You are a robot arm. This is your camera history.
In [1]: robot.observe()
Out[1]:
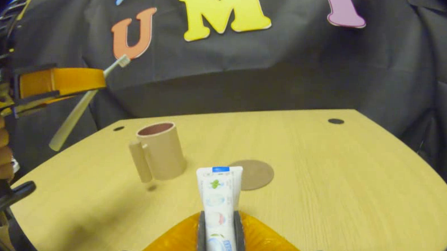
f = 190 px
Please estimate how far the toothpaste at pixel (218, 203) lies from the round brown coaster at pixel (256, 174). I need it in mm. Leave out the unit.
157
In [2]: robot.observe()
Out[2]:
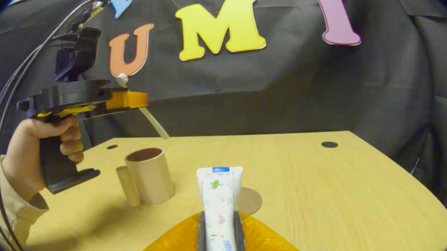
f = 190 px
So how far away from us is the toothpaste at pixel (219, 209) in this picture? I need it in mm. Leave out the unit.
126
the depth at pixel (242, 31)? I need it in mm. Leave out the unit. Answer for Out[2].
577
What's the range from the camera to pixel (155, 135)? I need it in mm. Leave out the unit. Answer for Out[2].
729
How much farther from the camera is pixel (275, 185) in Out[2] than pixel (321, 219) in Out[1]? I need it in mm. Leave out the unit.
134
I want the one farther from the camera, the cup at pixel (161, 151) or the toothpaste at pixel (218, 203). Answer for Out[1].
cup
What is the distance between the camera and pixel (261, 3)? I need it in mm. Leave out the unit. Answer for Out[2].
537
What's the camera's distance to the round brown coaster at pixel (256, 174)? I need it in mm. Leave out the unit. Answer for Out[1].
277
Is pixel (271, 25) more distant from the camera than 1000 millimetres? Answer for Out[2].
No.
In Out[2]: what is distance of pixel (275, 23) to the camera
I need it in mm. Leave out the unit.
533
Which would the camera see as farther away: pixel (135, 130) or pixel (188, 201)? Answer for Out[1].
pixel (135, 130)
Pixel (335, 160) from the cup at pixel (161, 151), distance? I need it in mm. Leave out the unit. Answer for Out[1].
304
